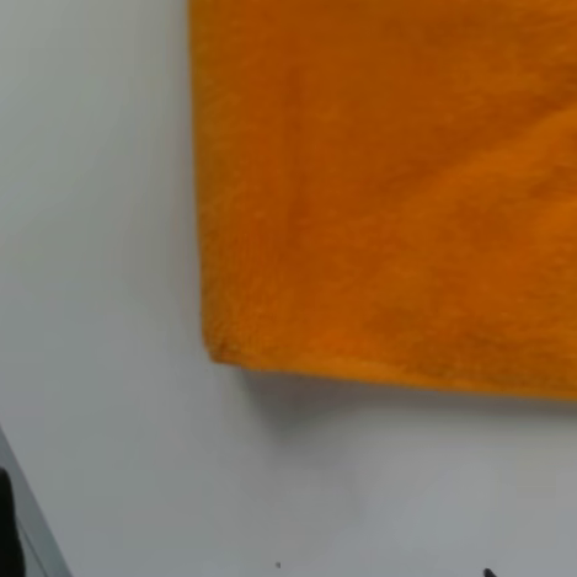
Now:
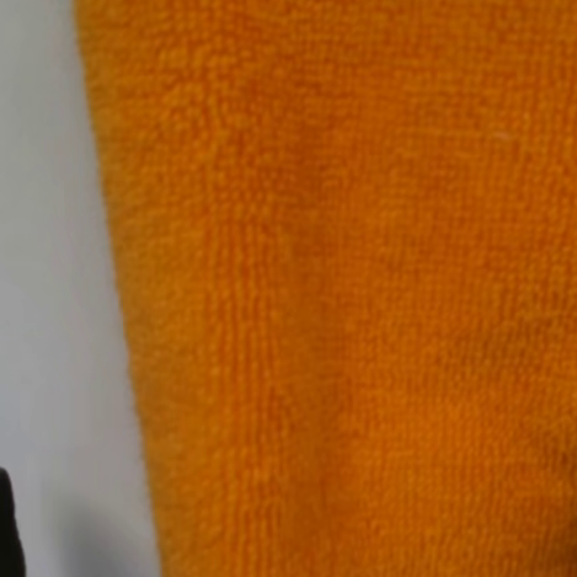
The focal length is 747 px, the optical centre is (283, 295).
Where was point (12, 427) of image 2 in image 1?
[108, 222]
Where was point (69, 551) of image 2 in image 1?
[128, 306]
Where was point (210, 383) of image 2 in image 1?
[233, 165]
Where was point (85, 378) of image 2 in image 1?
[155, 193]
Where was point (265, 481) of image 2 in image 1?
[256, 218]
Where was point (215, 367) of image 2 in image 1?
[237, 157]
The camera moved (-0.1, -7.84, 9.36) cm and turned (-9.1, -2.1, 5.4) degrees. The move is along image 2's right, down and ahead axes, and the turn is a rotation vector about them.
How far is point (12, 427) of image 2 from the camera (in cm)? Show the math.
In image 1: (108, 222)
Lens distortion: small
Corrected for the turn = (108, 222) rotated by (9.1, 2.1, -5.4) degrees = (121, 117)
Disparity in y = 117 - 427 = -310 px
Pixels from centre = 117 - 295 = -178 px
Depth = (focal length × move down - pixels from centre × move ahead) / disparity = (747 × (-7.84) - (-178) × 9.36) / (-310) = (-5856.48 - (-1666.08)) / (-310) = -4190.4 / (-310) = 13.5 cm
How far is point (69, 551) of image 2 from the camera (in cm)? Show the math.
In image 1: (128, 306)
Lens distortion: small
Corrected for the turn = (128, 306) rotated by (9.1, 2.1, -5.4) degrees = (151, 200)
Disparity in y = 200 - 551 = -351 px
Pixels from centre = 200 - 295 = -95 px
Depth = (focal length × move down - pixels from centre × move ahead) / disparity = (747 × (-7.84) - (-95) × 9.36) / (-351) = (-5856.48 - (-889.2)) / (-351) = -4967.28 / (-351) = 14.2 cm
